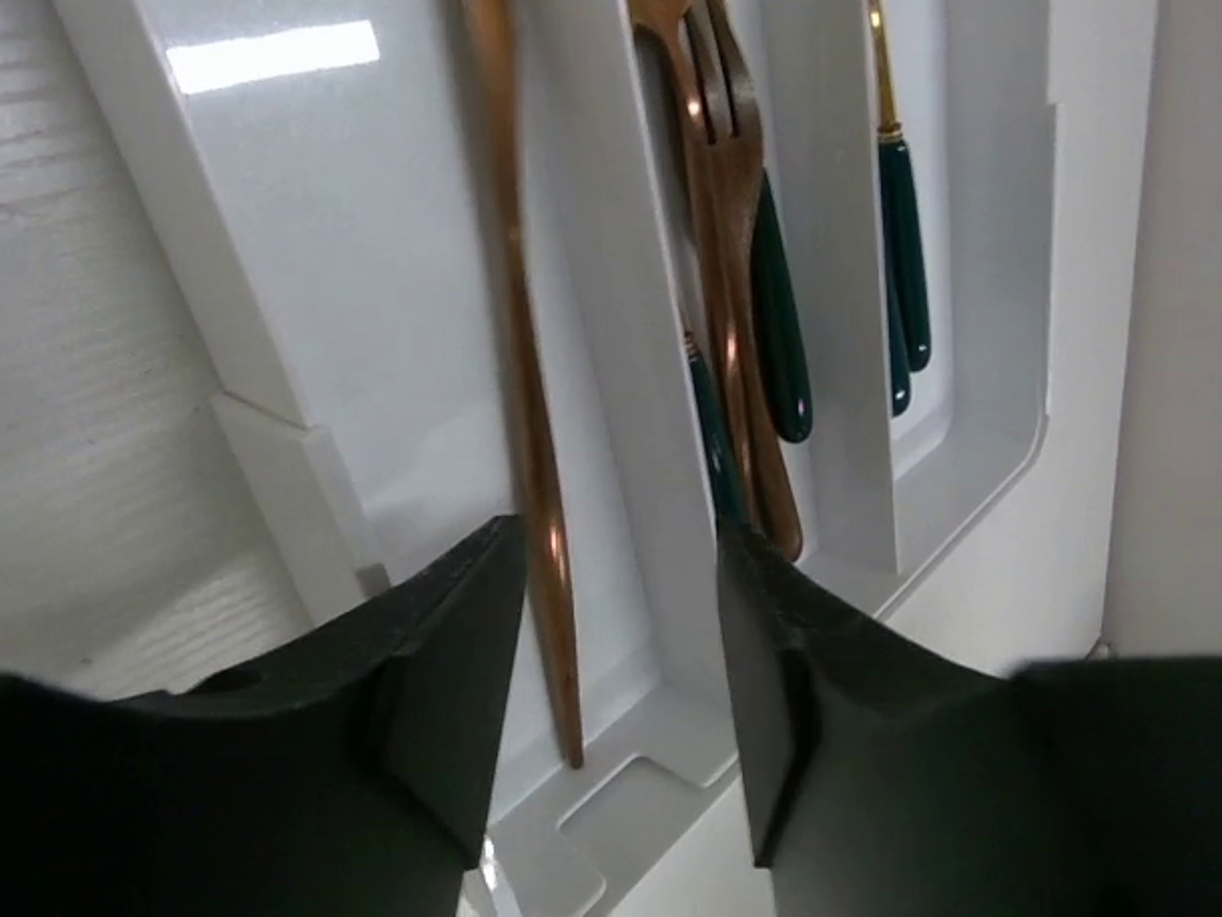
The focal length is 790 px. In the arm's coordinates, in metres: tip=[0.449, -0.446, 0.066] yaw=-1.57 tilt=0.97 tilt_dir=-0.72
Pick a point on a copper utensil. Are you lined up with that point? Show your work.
Copper utensil: pixel (488, 15)
Where the gripper would land if it went straight down: (494, 490)
Error right in the image ~ -0.003 m
Error up in the image ~ 0.096 m
Image right, in the arm's axes = (cos(yaw), sin(yaw)) = (cos(-1.57), sin(-1.57)) = (0.001, -1.000)
Image up, in the arm's axes = (-sin(yaw), cos(yaw)) = (1.000, 0.001)
Move = error right * image right + error up * image up = -0.003 * (0.001, -1.000) + 0.096 * (1.000, 0.001) = (0.096, 0.003) m
Goal = tip + move = (0.449, -0.446) + (0.096, 0.003) = (0.545, -0.443) m
Length of the move = sqrt(0.096**2 + 0.003**2) = 0.096 m
Lined up (within 0.02 m)? 0.096 >= 0.02, so no
